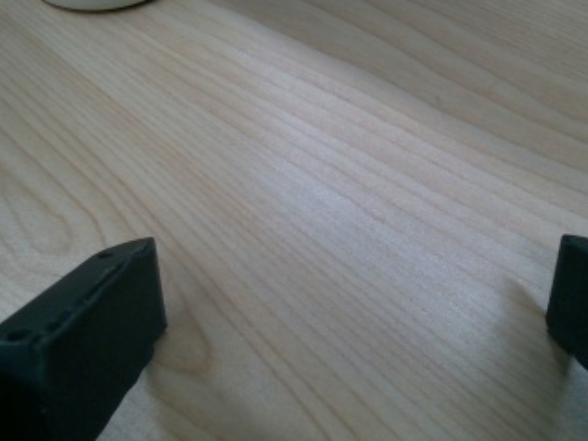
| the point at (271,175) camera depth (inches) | 5 |
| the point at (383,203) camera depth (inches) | 4 |
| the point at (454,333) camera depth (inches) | 4 |
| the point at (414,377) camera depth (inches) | 4 |
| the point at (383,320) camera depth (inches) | 4 |
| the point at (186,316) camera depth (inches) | 4 |
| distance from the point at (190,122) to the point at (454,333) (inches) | 4 |
